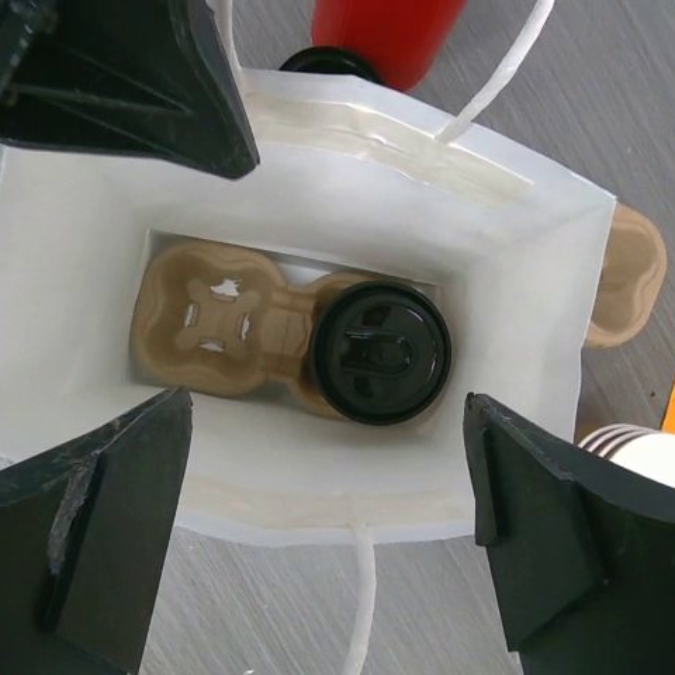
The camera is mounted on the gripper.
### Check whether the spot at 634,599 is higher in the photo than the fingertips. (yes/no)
no

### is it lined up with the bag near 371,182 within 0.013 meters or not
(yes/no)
no

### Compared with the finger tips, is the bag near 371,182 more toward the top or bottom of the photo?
top

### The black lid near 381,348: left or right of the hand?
right

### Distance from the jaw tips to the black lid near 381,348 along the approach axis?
around 0.123 meters

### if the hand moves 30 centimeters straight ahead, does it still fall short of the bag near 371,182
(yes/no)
no

